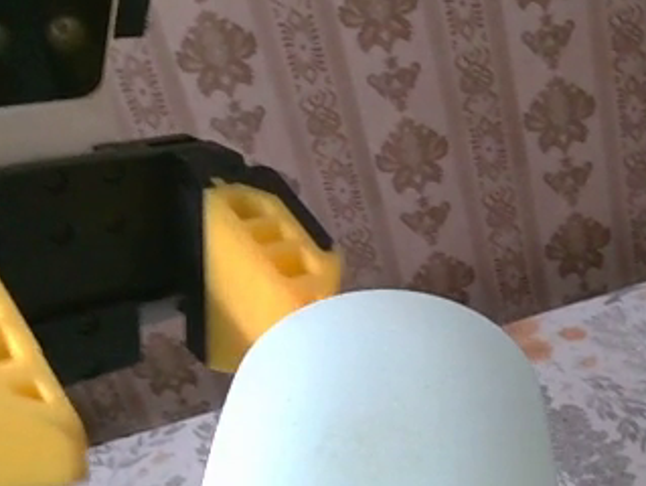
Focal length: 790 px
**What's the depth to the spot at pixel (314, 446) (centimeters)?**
9 centimeters.

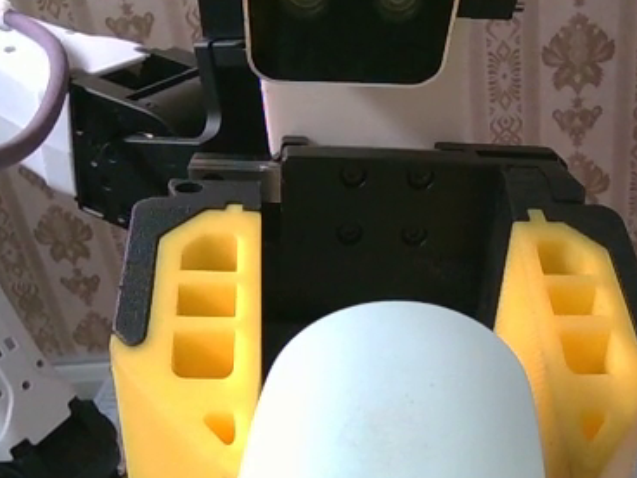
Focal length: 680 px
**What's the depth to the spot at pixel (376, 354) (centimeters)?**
10 centimeters.

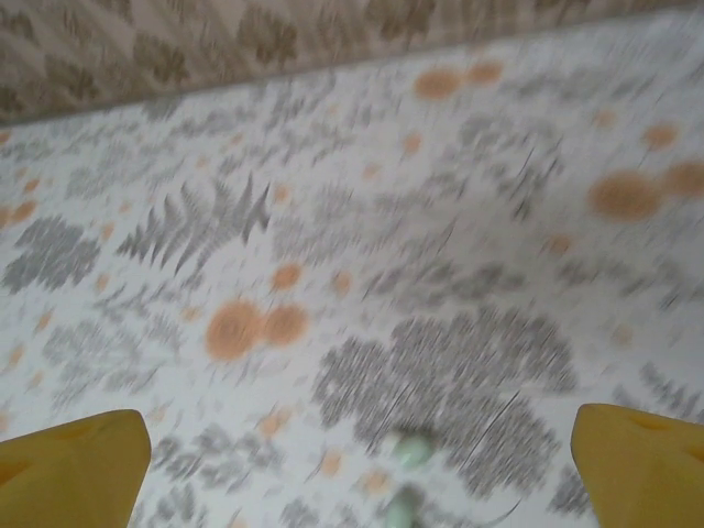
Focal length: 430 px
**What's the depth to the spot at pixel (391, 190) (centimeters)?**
33 centimeters.

